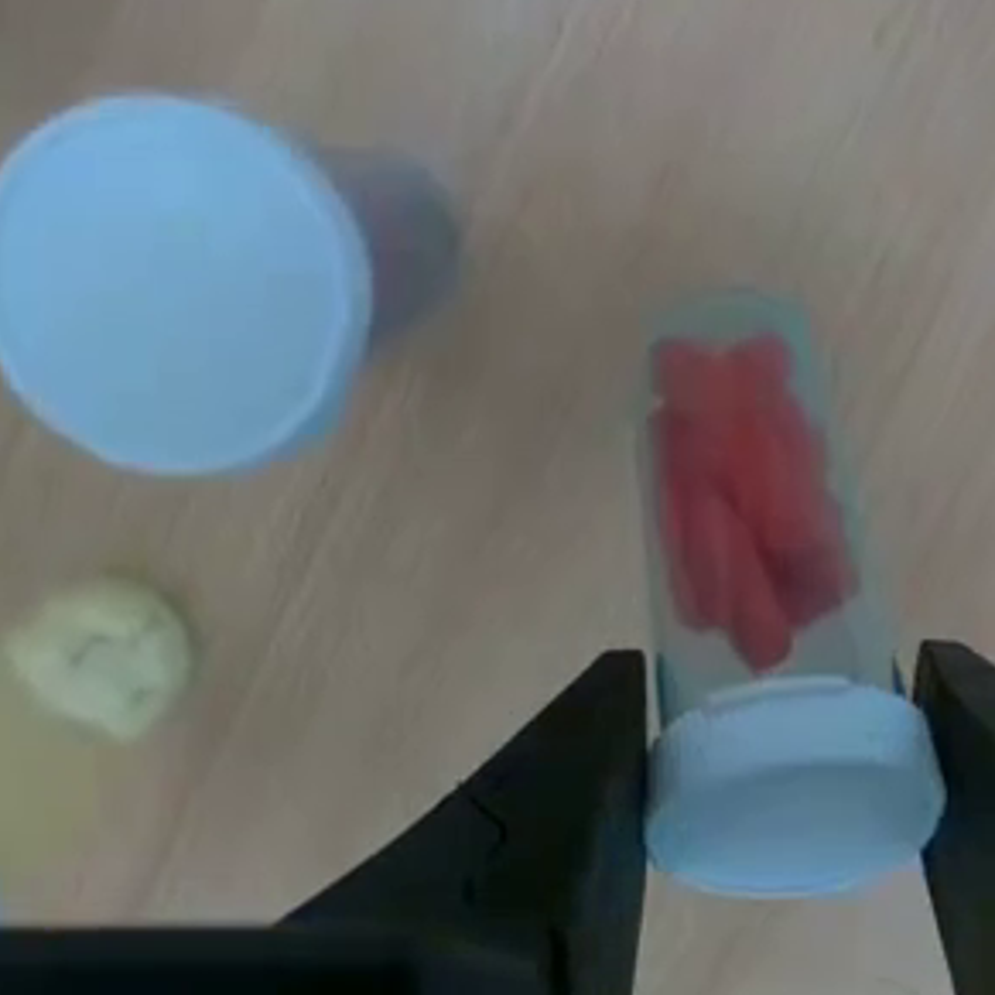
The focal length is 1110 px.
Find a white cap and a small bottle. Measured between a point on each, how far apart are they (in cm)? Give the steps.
White cap: at (172, 264), depth ≈ 7.6 cm
Small bottle: at (794, 808), depth ≈ 8.8 cm
Offset across the image ≈ 6.0 cm
Depth offset = 8.8 - 7.6 = 1.2 cm
Distance = √(offset across the image² + depth offset²) = √(6.0² + 1.2²) = 6.1 cm
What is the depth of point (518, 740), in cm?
8.3
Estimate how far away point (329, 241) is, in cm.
7.6
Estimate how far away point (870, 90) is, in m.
0.132
